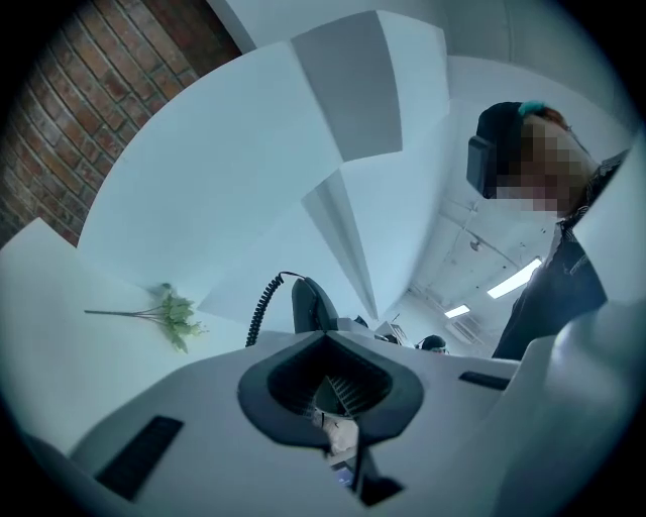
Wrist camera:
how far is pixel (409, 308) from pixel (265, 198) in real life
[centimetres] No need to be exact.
Estimated: 431 centimetres.
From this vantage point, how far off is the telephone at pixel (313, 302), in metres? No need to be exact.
Roughly 0.19 metres from the viewpoint.
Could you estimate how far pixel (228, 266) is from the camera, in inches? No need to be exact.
16 inches from the camera.
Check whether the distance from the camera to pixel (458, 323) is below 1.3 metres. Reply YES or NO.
NO
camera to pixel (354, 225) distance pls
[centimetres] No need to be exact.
It's roughly 69 centimetres from the lens.
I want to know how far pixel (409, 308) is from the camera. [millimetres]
Its depth is about 3613 millimetres.
